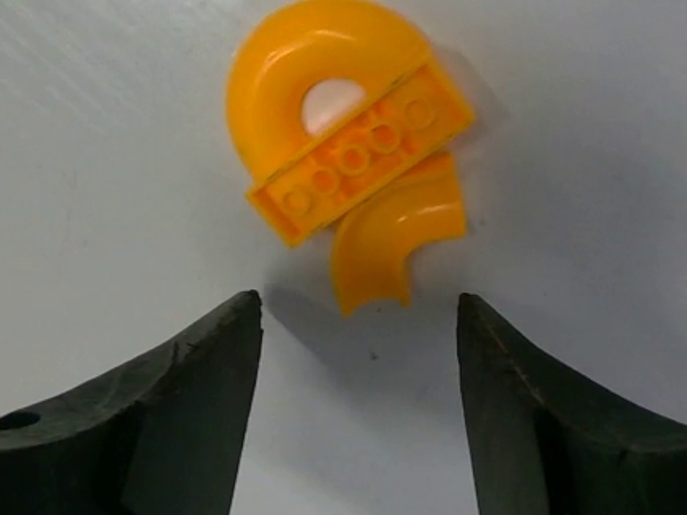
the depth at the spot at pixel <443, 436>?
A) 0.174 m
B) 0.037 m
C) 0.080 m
A) 0.174 m
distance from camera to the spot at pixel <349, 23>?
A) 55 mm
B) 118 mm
B) 118 mm
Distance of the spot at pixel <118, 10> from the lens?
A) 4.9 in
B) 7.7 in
A) 4.9 in
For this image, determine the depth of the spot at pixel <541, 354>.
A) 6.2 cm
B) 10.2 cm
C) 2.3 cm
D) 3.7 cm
B) 10.2 cm
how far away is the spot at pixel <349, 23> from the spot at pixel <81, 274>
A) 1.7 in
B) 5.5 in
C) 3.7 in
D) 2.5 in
C) 3.7 in
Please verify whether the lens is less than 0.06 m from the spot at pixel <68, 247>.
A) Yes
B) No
B) No
